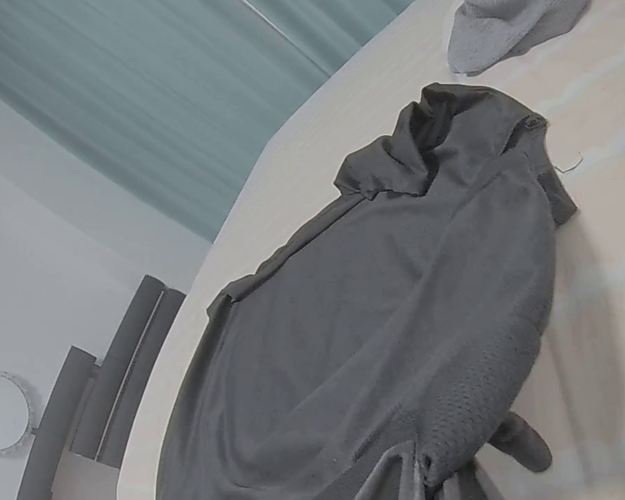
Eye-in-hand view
**From the camera's point of view, is pixel 441,73 or pixel 445,38 farther away? Format: JSON**
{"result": "pixel 445,38"}

**How far is pixel 441,73 to pixel 560,156, in cm? Format: JSON**
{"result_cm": 28.6}

**I want to know how far pixel 437,67 is from the camera. Answer in cm. Format: JSON**
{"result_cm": 43.9}

**Which is closer: pixel 547,396, pixel 428,318? Format: JSON**
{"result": "pixel 547,396"}

